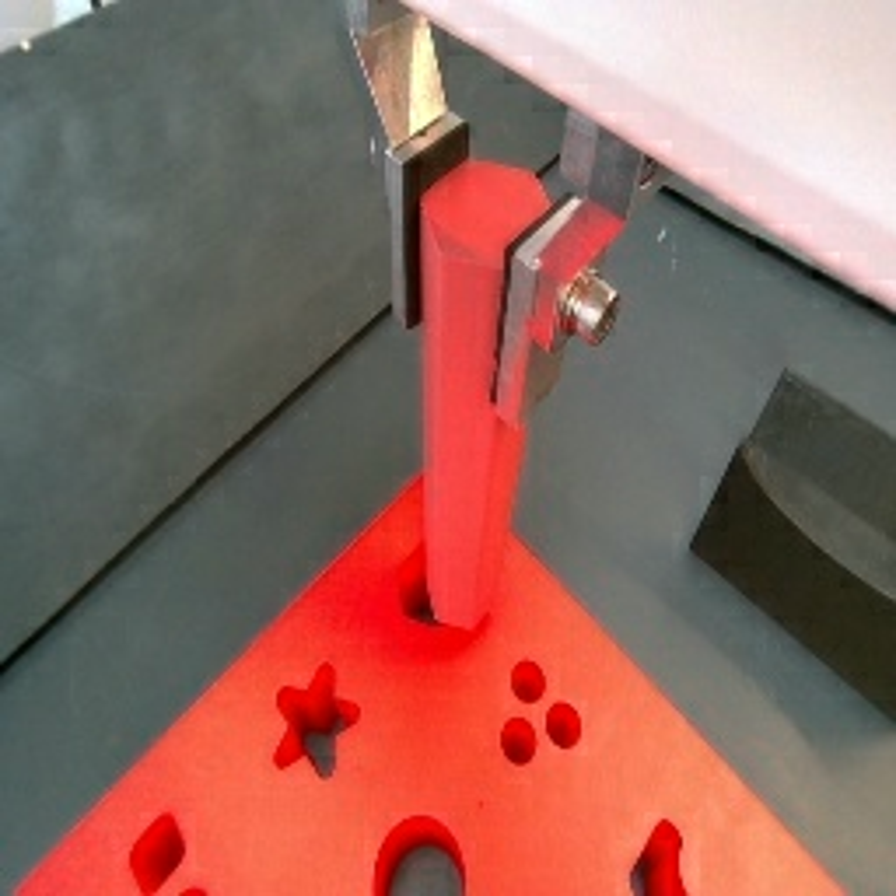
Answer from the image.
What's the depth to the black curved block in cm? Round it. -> ~26 cm.
